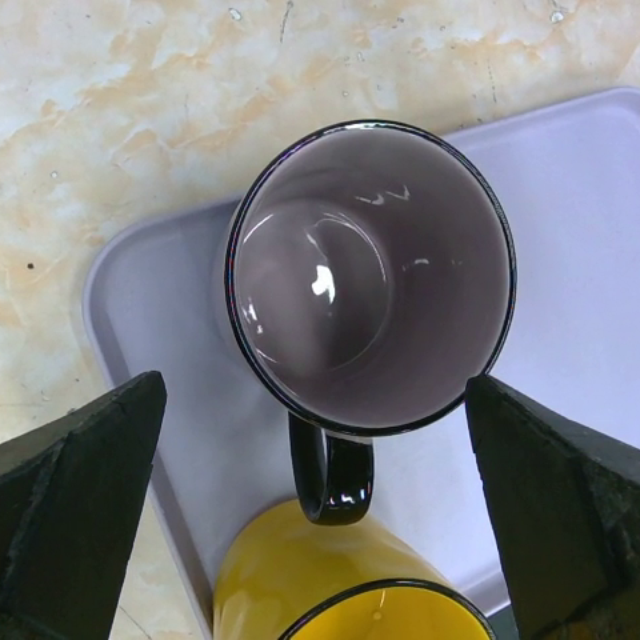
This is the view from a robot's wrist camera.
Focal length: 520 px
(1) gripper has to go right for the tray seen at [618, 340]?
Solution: yes
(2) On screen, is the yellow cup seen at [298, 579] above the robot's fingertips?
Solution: no
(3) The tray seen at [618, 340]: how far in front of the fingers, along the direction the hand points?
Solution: approx. 9.0 cm
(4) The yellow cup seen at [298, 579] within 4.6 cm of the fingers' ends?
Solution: no
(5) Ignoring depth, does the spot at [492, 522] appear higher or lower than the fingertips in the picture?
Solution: lower
